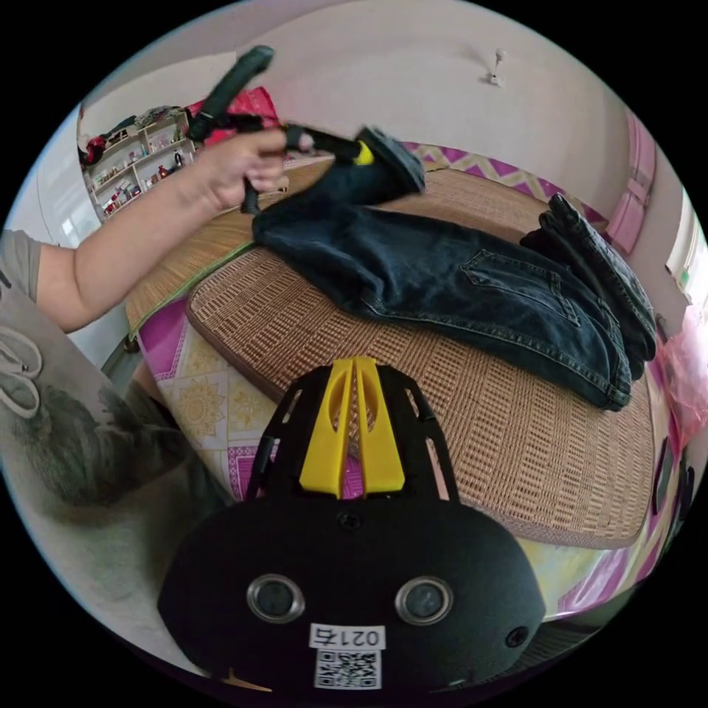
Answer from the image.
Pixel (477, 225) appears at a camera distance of 0.434 metres.
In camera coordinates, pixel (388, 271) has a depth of 0.264 metres.
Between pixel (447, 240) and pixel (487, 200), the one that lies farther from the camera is pixel (487, 200).
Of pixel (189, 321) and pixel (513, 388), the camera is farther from pixel (189, 321).
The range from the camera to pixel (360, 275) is 0.240 metres.
